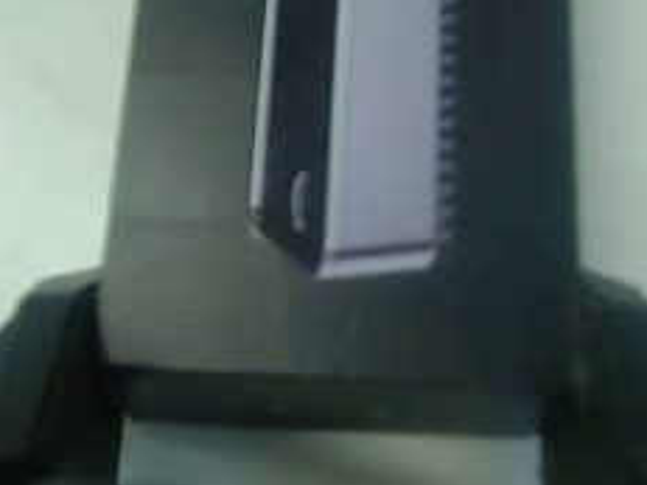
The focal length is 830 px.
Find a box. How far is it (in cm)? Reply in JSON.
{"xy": [343, 239], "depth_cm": 9.3}
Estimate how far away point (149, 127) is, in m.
0.10
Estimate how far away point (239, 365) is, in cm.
8.9
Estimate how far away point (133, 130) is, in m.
0.10
